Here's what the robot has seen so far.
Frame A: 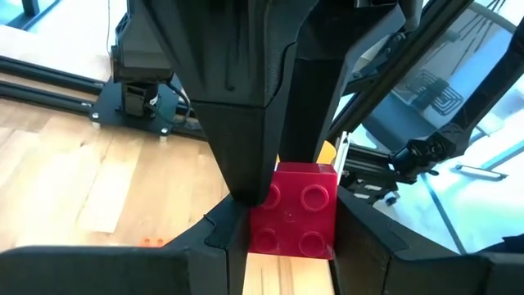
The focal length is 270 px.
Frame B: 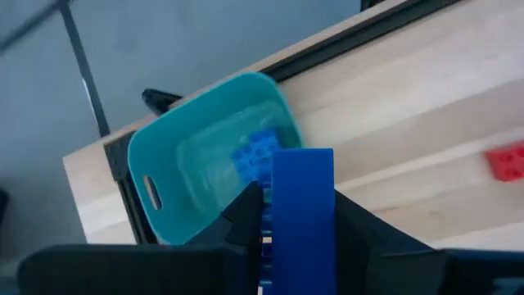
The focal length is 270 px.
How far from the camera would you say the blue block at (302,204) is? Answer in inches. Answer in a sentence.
It's about 3.5 in away.
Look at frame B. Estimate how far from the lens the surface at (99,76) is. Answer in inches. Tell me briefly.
Roughly 52.7 in from the viewpoint.
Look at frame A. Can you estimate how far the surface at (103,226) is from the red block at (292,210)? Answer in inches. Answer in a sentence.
I'd say 14.1 in.
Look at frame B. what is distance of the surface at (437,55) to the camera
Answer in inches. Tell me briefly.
Maybe 11.3 in.
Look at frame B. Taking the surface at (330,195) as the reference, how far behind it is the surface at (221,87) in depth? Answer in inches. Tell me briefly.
Looks like 7.6 in.
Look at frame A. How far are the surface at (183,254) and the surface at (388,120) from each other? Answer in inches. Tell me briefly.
Approximately 65.0 in.
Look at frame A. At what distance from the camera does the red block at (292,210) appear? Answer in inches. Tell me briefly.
Somewhere near 3.6 in.
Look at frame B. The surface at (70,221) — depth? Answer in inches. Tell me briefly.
Depth: 55.7 in.
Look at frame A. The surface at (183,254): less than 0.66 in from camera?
No.
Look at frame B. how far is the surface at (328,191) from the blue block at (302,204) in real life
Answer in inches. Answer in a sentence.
My estimate is 0.4 in.
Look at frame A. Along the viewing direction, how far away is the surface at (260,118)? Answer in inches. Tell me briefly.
Somewhere near 3.0 in.
